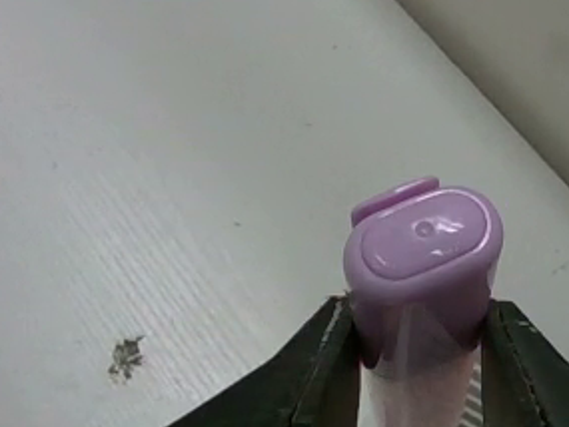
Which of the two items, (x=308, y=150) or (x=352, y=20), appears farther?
(x=352, y=20)

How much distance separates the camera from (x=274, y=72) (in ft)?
1.562

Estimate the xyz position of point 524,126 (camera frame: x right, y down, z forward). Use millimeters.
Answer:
(146, -53, 466)

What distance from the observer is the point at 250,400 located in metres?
0.096

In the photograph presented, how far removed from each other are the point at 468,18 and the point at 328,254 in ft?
0.571

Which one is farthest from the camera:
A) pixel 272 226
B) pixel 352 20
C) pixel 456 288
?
pixel 352 20

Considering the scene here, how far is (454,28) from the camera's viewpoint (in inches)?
19.10

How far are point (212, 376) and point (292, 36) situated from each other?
8.63 inches

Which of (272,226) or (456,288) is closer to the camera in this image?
(456,288)

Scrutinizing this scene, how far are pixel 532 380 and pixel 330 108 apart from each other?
14.90 inches

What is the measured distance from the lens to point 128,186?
1.406ft

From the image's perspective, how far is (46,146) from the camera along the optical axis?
17.20 inches

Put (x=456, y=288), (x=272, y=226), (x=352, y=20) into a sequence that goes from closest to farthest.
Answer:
(x=456, y=288) < (x=272, y=226) < (x=352, y=20)

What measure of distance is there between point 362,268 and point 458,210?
0.017m

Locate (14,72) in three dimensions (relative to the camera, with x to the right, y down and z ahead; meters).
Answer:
(-0.145, -0.077, 0.460)

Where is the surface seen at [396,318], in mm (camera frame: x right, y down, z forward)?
(17, 16, 120)

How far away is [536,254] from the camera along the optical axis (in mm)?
426

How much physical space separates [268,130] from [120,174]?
8.3 cm

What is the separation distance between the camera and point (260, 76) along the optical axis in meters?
0.473

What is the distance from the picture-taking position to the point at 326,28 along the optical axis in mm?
498

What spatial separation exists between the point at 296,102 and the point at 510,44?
13.0 cm

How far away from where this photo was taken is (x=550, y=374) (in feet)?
0.322
